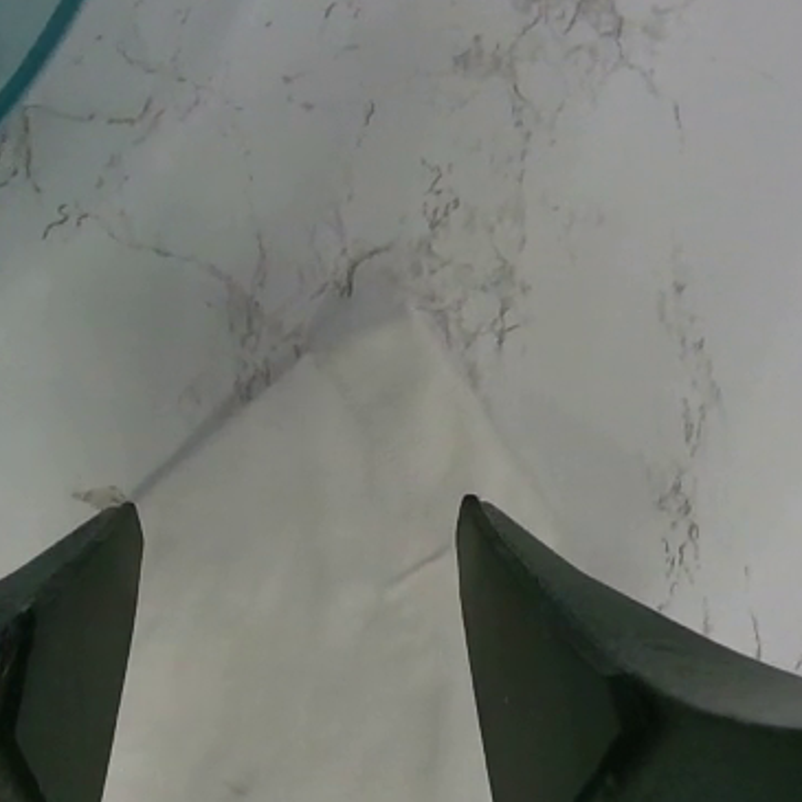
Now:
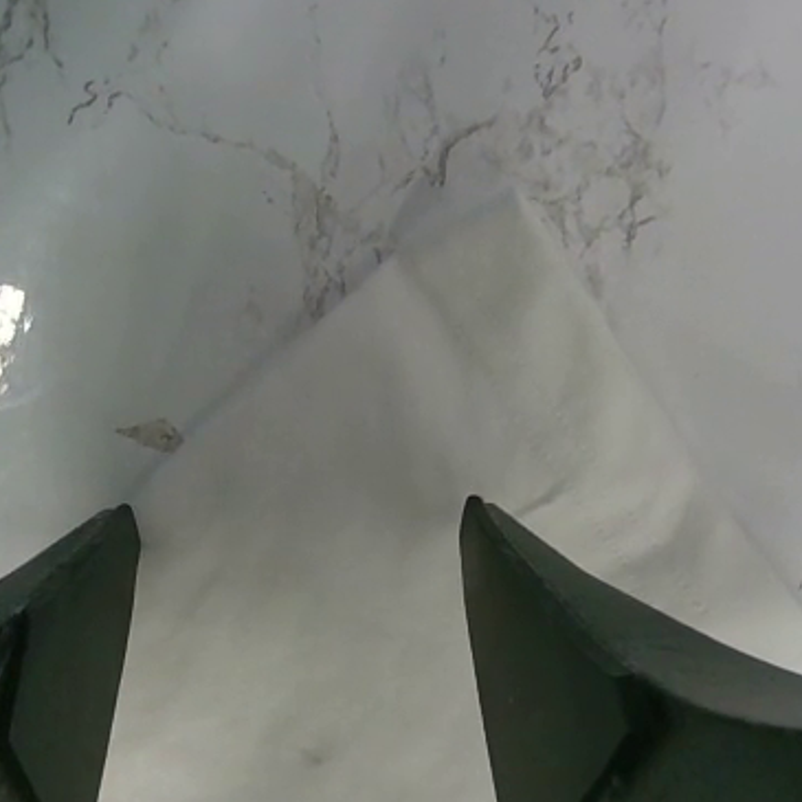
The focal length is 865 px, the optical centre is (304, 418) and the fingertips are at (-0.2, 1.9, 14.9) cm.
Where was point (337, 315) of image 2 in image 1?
[263, 399]
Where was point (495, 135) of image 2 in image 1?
[392, 257]
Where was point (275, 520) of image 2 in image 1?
[206, 575]
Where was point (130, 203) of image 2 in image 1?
[92, 303]
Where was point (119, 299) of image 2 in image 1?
[78, 382]
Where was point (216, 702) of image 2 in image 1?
[152, 738]
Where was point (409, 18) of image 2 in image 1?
[324, 164]
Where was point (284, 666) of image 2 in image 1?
[212, 706]
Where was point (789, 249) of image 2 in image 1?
[627, 352]
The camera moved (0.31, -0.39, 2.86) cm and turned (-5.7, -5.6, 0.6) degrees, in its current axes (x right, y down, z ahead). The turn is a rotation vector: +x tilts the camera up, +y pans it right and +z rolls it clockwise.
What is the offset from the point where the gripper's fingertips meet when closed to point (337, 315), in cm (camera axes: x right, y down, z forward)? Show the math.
Match in image 1: (263, 399)
Lens distortion: small
With the camera's turn undone = (263, 399) rotated by (5.7, 5.6, -0.6) degrees = (347, 312)
Shift in x = 347 - 337 = 10 px
Pixels from centre = 347 - 304 = 43 px
Depth = (focal length * move right - pixels from centre * move ahead) / shift = (865 * 0.31 - 43 * 2.86) / 10 = (268.15 - 122.98) / 10 = 145.17 / 10 = 14.5 cm
Right of the camera = (x - centre x) * depth / focal length = (337 - 304) * 14.5 / 865 = 0.6 cm
Down from the camera = (y - centre y) * depth / focal length = (315 - 418) * 14.5 / 865 = -1.7 cm
From the fingertips = (right, down, depth) - fingertips = (0.6, -1.7, 14.5) - (-0.2, 1.9, 14.9) = (0.8, -3.6, -0.4) cm
Between the fingers? no
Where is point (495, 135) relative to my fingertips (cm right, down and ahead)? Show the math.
Match in image 1: (392, 257)
Lens distortion: small
With the camera's turn undone = (392, 257) rotated by (5.7, 5.6, -0.6) degrees = (480, 161)
Shift in y = 161 - 135 = 26 px
Pixels from centre = 161 - 418 = -257 px
Depth = (focal length * move down - pixels from centre * move ahead) / shift = (865 * (-0.39) - (-257) * 2.86) / 26 = (-337.35 - (-735.02)) / 26 = 397.67 / 26 = 15.3 cm
Right of the camera = (x - centre x) * depth / focal length = (495 - 304) * 15.3 / 865 = 3.4 cm
Down from the camera = (y - centre y) * depth / focal length = (135 - 418) * 15.3 / 865 = -5.0 cm
From the fingertips = (right, down, depth) - fingertips = (3.4, -5.0, 15.3) - (-0.2, 1.9, 14.9) = (3.6, -6.9, 0.4) cm
Between the fingers? no
